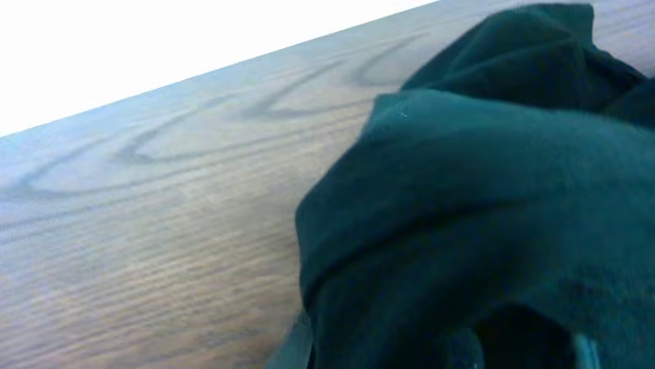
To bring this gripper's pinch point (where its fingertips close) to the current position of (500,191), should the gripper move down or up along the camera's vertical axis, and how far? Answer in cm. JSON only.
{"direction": "up", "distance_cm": 3.2}

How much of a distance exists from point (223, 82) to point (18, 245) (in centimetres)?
20.0

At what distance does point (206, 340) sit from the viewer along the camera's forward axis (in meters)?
0.160

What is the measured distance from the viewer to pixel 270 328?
0.159 metres

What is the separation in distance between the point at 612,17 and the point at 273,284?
14.84 inches

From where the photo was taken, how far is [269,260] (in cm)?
18.4

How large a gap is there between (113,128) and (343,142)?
211mm

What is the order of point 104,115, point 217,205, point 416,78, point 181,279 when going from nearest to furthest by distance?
point 181,279 → point 217,205 → point 416,78 → point 104,115

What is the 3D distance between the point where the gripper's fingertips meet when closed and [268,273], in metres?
0.091

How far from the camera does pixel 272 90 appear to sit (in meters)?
0.297

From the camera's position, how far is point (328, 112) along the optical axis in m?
0.266

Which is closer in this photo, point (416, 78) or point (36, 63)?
point (416, 78)

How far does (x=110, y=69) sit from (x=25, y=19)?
62mm

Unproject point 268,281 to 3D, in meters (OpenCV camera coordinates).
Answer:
(-0.033, 0.051, 0.176)

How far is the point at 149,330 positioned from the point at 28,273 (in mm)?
102

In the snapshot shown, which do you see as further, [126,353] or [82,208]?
[82,208]

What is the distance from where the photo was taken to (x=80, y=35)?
0.281 meters

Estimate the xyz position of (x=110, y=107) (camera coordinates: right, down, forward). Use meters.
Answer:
(-0.214, -0.076, 0.320)

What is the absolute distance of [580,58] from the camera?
225 mm

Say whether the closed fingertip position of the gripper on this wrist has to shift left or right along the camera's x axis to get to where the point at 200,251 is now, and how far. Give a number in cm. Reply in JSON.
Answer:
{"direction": "left", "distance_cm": 7.5}

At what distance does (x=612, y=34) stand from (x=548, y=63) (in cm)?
12.6

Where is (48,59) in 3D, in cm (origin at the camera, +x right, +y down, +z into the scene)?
(-24.5, -10.9, 28.6)

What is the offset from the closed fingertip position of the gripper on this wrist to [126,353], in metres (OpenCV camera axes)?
(-0.099, 0.048, 0.065)

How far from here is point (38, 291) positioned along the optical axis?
0.192 meters

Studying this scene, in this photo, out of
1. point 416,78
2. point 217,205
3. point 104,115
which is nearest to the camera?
point 217,205

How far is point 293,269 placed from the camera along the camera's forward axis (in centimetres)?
17.8
